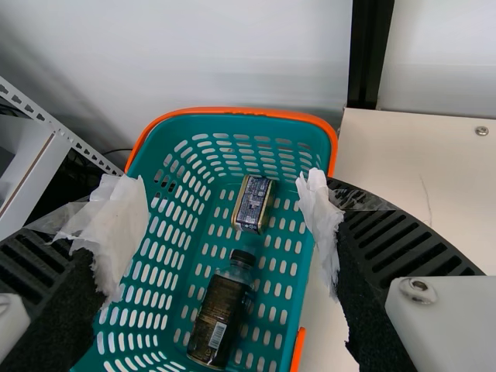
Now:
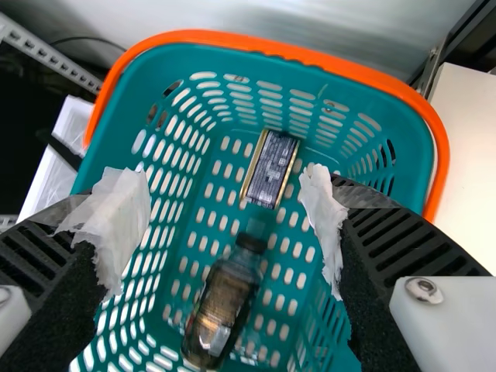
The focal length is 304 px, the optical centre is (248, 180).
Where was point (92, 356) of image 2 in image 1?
[115, 343]
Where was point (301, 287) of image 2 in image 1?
[289, 298]
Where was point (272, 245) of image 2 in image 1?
[262, 265]
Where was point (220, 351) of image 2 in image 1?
[219, 343]
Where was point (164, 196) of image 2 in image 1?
[176, 224]
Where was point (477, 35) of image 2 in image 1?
[353, 89]
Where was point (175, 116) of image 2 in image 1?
[183, 166]
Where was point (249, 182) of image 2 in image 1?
[238, 211]
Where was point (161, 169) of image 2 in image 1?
[173, 202]
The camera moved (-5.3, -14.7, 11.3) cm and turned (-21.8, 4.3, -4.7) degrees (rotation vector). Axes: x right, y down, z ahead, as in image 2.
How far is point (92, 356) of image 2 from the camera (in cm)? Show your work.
Match in image 1: (115, 343)
Lens distortion: small
With the camera's turn undone = (115, 343) rotated by (21.8, -4.3, 4.7) degrees = (96, 206)
Disparity in y = 206 - 356 = -150 px
Pixels from centre = 206 - 180 = 26 px
Depth = (focal length × move down - pixels from centre × move ahead) / disparity = (304 × (-14.7) - 26 × 11.3) / (-150) = (-4468.8 - 293.8) / (-150) = -4762.6 / (-150) = 31.8 cm
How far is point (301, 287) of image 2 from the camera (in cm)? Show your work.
Match in image 1: (289, 298)
Lens distortion: small
With the camera's turn undone = (289, 298) rotated by (21.8, -4.3, 4.7) degrees = (259, 178)
Disparity in y = 178 - 287 = -109 px
Pixels from centre = 178 - 180 = -2 px
Depth = (focal length × move down - pixels from centre × move ahead) / disparity = (304 × (-14.7) - (-2) × 11.3) / (-109) = (-4468.8 - (-22.6)) / (-109) = -4446.2 / (-109) = 40.8 cm
